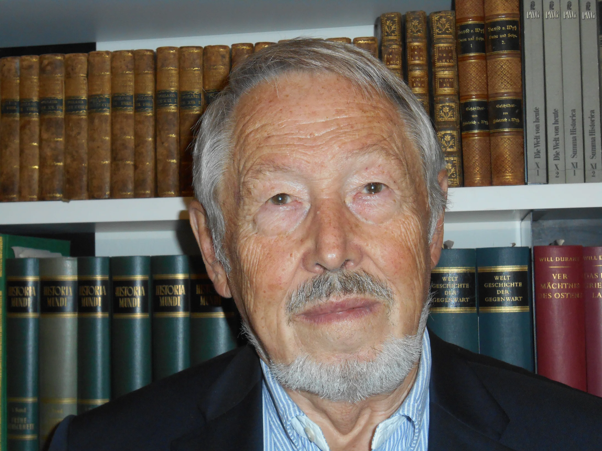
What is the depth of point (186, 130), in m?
1.047
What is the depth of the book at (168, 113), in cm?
106.4
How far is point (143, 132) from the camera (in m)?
1.055
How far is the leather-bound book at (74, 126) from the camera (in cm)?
108.0
